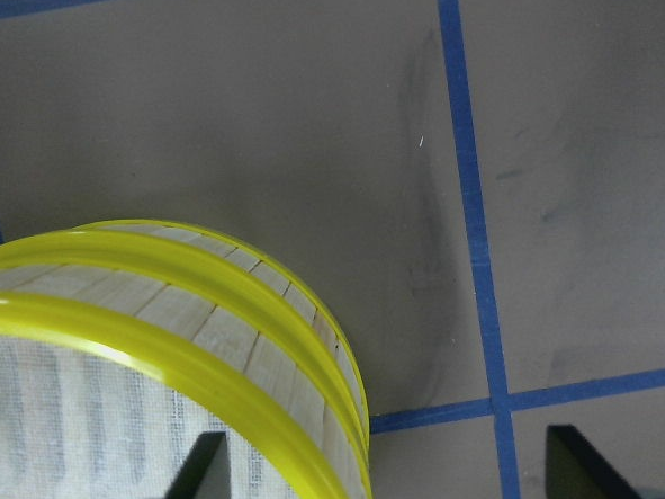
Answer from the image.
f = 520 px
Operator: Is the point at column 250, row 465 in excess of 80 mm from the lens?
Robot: yes
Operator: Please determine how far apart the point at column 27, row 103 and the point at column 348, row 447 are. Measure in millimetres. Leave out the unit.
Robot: 223
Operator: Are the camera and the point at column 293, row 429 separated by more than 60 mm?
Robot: yes
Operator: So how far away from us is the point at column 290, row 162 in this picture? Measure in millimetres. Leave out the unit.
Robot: 259
